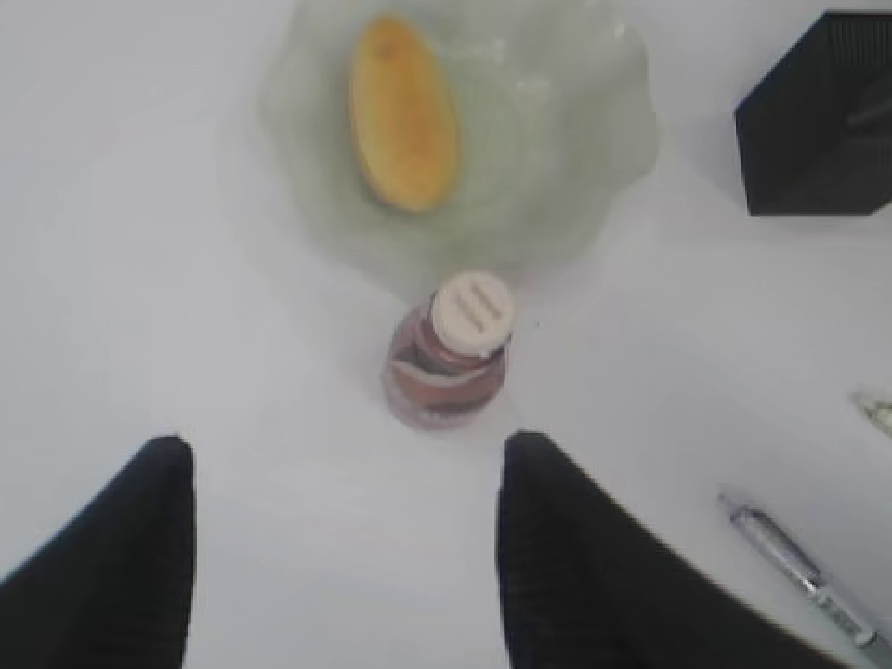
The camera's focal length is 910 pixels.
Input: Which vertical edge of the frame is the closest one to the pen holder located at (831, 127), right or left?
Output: right
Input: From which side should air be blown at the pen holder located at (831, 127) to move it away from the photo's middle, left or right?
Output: left
